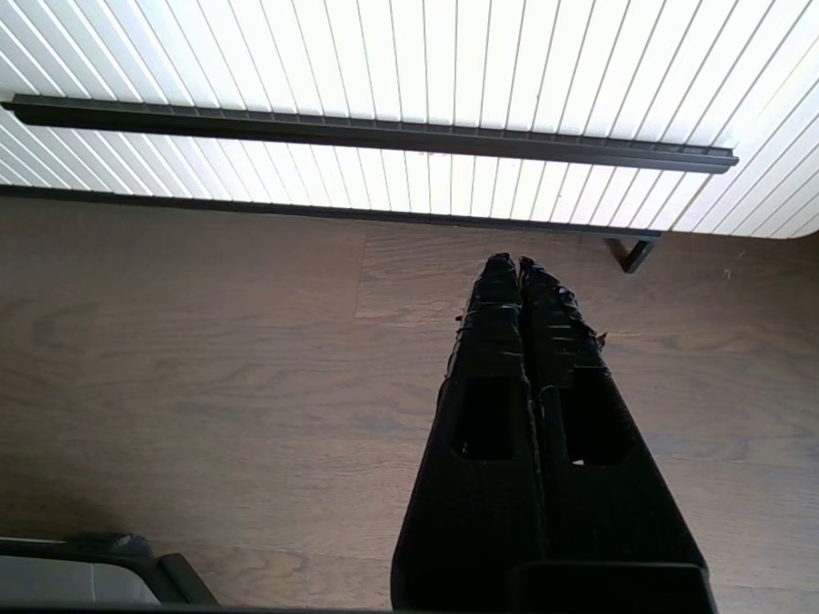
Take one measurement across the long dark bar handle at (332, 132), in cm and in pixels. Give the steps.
Real span ≈ 57.9 cm
Edges: (4, 108), (738, 162)
Span in the image = √((738 − 4)² + (162 − 108)²) = 736 px
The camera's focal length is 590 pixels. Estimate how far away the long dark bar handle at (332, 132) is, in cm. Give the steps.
Depth = focal length × real span / span in the image = 590 × 57.9 / 736 = 46.4 cm
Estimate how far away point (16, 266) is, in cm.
72.6
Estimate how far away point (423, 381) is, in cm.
68.6
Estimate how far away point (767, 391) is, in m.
0.694
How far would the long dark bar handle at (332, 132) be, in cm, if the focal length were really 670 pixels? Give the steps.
Depth = focal length × real span / span in the image = 670 × 57.9 / 736 = 52.7 cm
